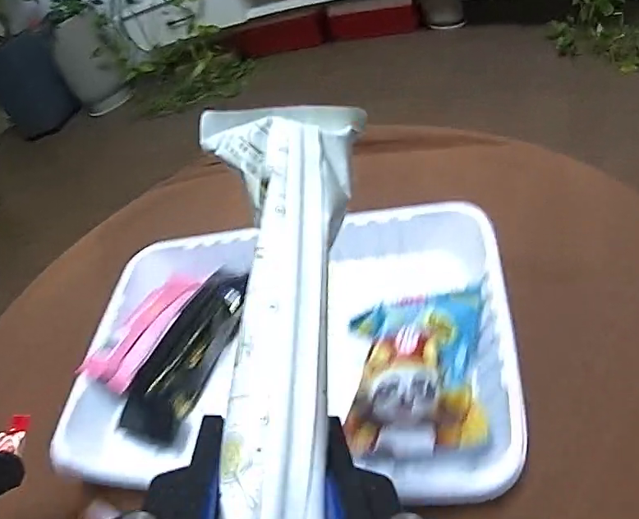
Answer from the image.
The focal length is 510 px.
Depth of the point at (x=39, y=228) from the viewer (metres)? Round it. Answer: 1.54
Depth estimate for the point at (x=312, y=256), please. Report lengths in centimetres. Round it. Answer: 12
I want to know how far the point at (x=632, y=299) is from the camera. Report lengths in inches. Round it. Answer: 11
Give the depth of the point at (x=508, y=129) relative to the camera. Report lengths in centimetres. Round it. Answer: 123
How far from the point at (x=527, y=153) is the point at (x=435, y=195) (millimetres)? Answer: 93
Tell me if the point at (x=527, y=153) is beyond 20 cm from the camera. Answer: yep
